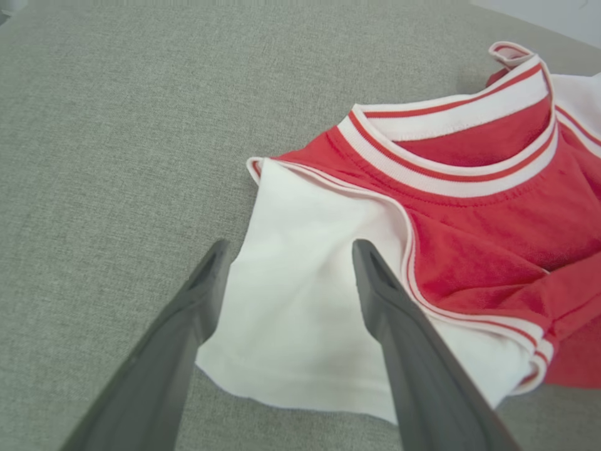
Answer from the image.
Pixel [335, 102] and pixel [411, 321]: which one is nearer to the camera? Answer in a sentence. Pixel [411, 321] is nearer.
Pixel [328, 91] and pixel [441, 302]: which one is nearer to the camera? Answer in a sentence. Pixel [441, 302] is nearer.
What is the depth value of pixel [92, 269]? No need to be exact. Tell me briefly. Estimated at 13 cm.
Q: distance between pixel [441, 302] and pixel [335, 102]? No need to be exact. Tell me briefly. About 13 cm, straight-line.
